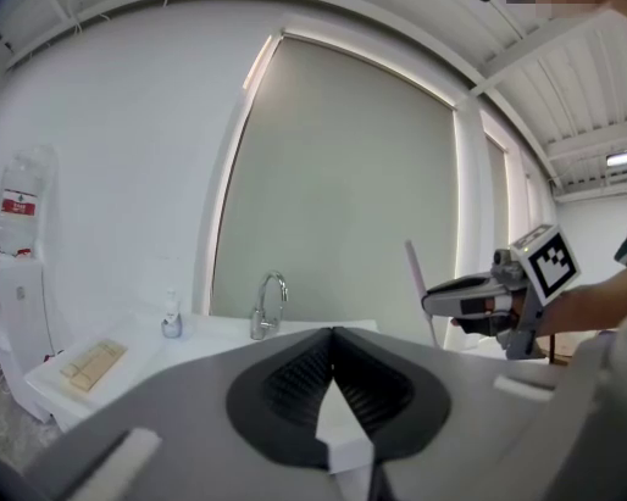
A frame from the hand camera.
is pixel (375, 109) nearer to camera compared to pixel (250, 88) no
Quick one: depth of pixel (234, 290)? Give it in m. 0.802
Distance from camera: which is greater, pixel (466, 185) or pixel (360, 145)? pixel (466, 185)
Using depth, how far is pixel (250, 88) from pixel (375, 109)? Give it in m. 0.756
